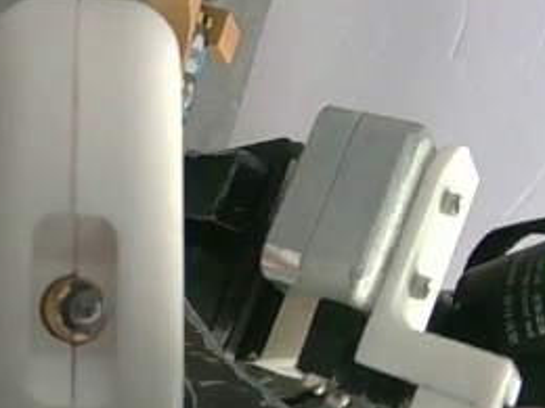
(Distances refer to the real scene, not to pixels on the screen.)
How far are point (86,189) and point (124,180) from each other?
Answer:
0.3cm
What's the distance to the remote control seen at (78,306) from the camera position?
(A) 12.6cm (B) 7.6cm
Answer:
B
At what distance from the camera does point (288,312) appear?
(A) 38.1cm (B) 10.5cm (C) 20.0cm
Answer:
C
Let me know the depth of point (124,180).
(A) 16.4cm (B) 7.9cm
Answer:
B
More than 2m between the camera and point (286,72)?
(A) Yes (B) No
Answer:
B
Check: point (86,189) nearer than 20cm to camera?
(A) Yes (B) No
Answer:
A
